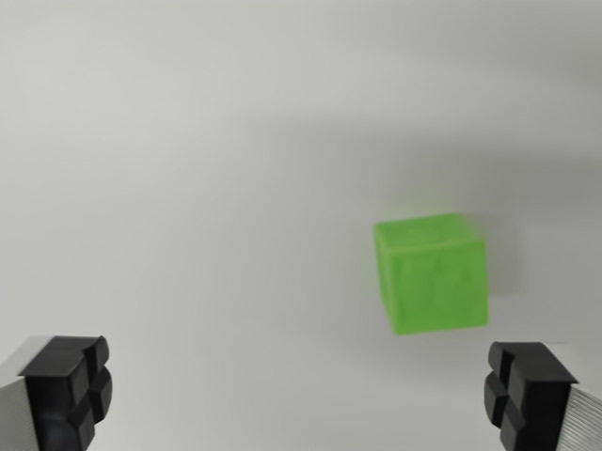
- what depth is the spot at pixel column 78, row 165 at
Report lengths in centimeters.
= 30.2
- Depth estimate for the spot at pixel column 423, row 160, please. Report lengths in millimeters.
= 296
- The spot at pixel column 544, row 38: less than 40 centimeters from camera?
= Yes.
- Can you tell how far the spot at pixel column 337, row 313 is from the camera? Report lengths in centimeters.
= 32.6
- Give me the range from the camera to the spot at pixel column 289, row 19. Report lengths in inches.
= 10.8
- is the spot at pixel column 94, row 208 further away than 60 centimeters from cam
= No.
